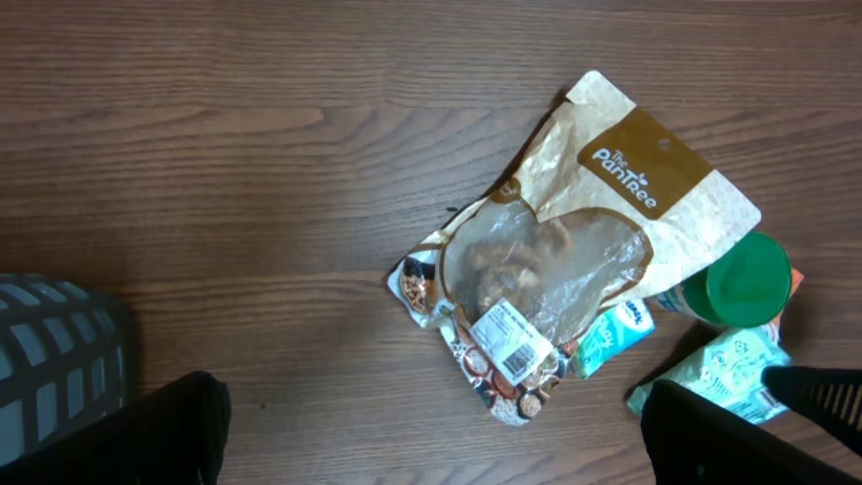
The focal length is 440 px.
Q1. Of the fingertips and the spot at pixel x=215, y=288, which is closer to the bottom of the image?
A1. the fingertips

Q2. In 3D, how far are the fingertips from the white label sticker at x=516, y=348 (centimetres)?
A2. approx. 21 centimetres

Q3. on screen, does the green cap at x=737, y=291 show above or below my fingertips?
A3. above

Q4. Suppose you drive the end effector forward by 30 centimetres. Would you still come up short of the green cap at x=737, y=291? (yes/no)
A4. no

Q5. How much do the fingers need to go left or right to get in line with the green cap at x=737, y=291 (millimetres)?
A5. right: 202 millimetres

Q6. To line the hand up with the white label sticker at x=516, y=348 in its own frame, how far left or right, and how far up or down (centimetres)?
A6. right: 6 centimetres, then down: 12 centimetres

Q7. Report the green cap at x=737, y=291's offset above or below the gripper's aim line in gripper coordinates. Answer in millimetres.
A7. down: 83 millimetres

